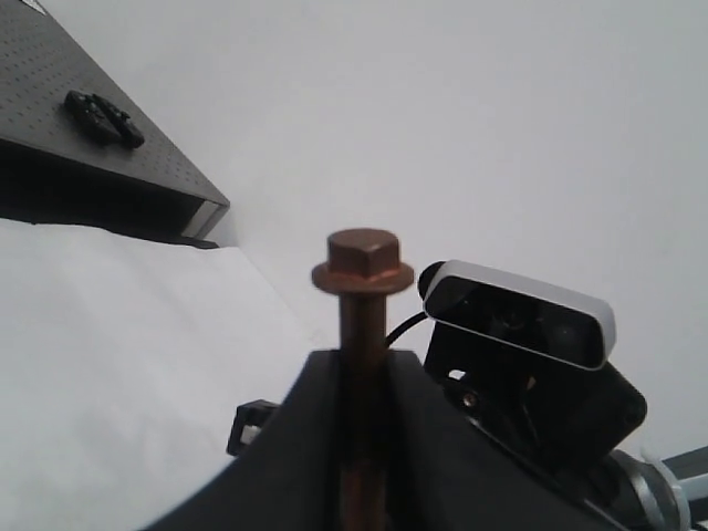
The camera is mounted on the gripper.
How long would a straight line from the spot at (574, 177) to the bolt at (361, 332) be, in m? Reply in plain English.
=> Measured point to point, the spot at (574, 177) and the bolt at (361, 332) are 0.675 metres apart.
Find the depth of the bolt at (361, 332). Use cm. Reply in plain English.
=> The camera sees the bolt at (361, 332) at a depth of 10.1 centimetres.
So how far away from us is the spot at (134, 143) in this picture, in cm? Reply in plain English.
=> The range from the camera to the spot at (134, 143) is 74.2 centimetres.
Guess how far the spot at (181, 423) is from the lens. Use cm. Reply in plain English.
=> From the lens, the spot at (181, 423) is about 46.9 centimetres away.
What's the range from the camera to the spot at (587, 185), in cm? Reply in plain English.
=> In this image, the depth of the spot at (587, 185) is roughly 70.1 centimetres.
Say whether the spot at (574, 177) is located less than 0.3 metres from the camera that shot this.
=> Nope.
